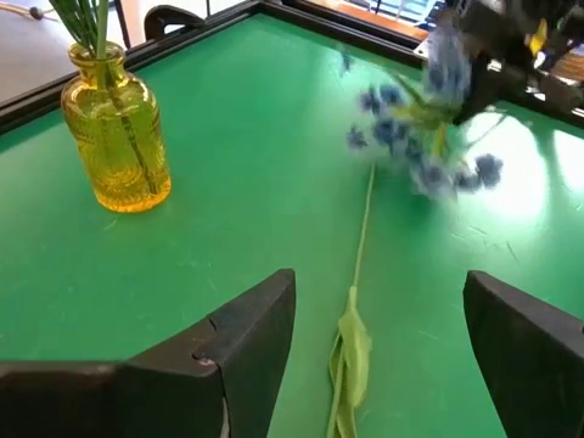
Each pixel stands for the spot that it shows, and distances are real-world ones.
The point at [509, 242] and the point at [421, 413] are 8.1 inches apart.
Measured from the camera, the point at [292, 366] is 10.7 inches away.
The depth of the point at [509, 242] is 14.6 inches.
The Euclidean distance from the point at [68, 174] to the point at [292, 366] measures 10.7 inches.
